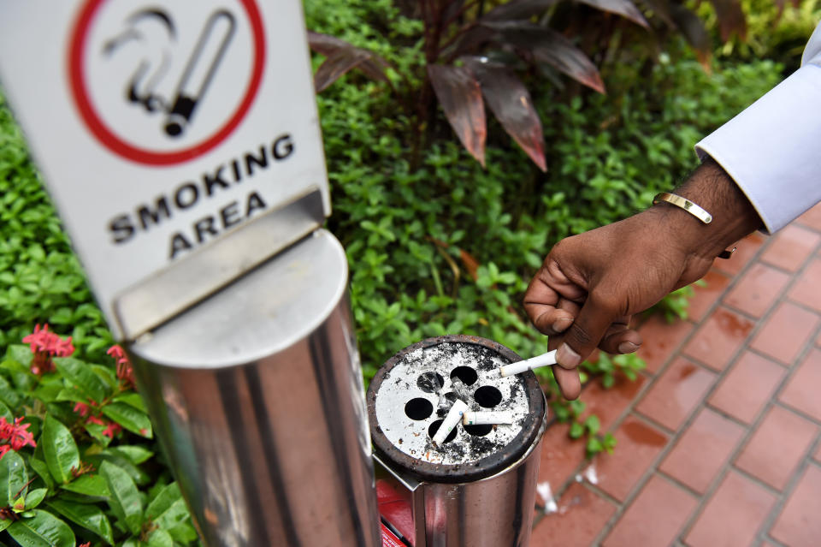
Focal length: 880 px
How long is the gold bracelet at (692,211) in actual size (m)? Roughly 0.071 m
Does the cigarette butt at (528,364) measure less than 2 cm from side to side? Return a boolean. True
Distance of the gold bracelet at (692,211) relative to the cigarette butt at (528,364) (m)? Roughly 0.185 m
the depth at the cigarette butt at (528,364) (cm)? Roughly 60.0 cm
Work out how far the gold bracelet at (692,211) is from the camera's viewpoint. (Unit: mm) Roughly 667 mm
